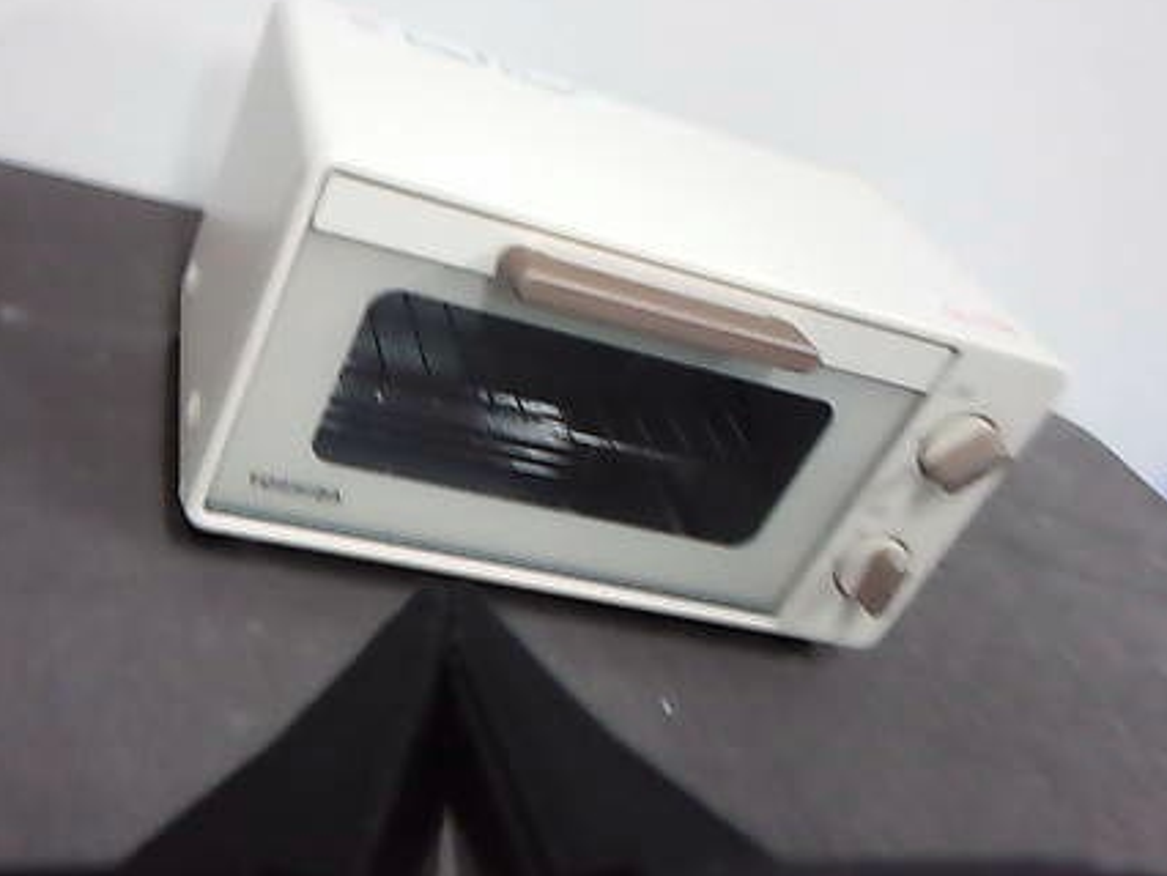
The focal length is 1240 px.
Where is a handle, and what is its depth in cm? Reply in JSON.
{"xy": [571, 291], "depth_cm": 45.6}
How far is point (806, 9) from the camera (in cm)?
83.8
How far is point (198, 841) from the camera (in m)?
0.082
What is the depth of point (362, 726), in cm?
9.8
